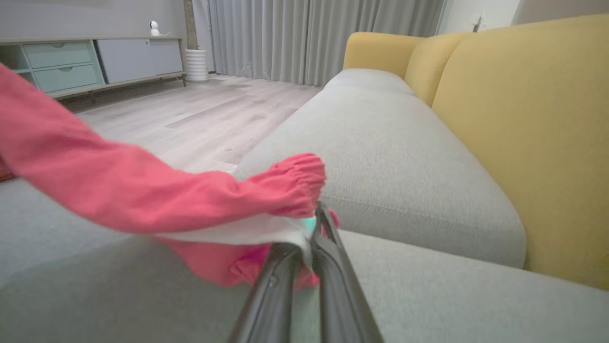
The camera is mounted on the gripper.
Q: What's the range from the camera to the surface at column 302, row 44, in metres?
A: 3.158 metres
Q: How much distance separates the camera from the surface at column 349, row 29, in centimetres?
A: 294.6 centimetres
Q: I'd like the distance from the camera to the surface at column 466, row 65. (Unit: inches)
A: 33.9 inches
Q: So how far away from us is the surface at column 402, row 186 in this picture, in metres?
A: 0.409 metres
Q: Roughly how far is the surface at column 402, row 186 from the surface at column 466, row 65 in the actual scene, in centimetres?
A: 78.1 centimetres
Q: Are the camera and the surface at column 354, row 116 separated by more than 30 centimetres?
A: yes
